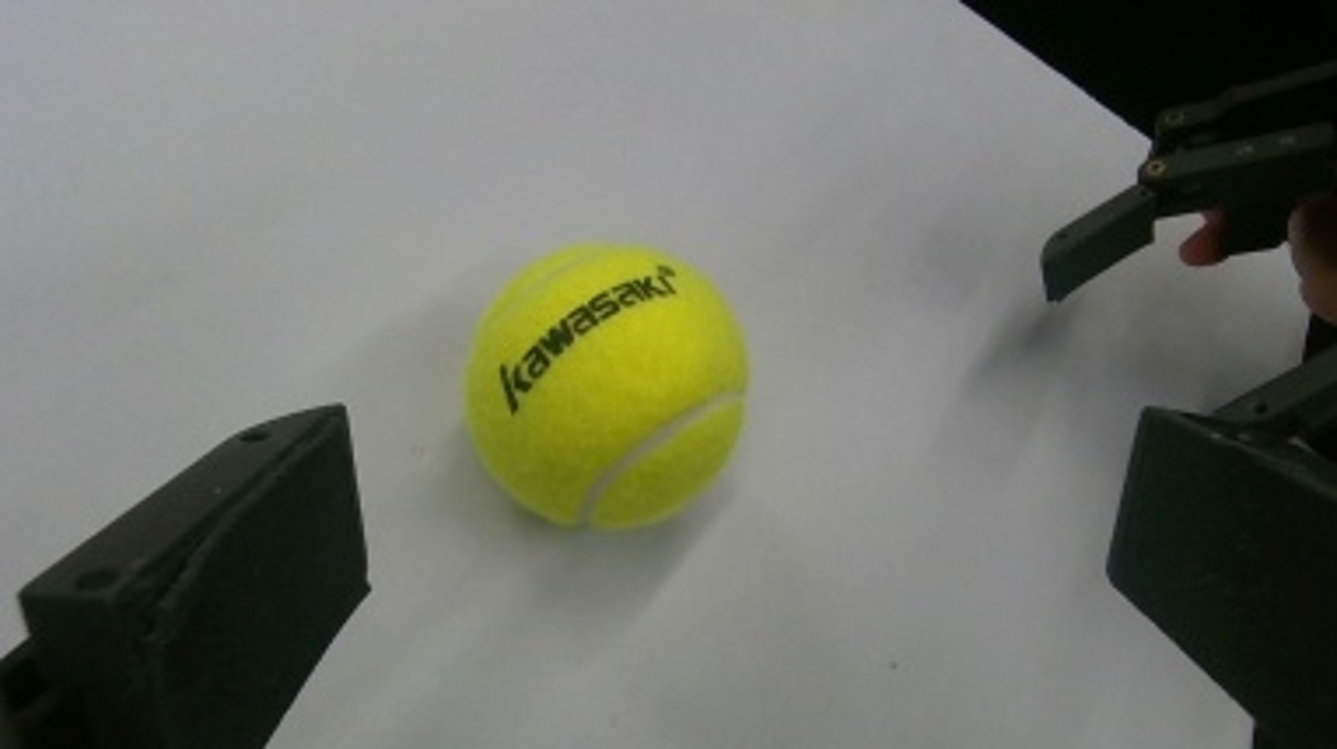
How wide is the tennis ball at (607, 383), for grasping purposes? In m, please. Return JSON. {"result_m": 0.06}
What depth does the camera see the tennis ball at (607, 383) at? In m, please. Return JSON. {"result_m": 0.15}
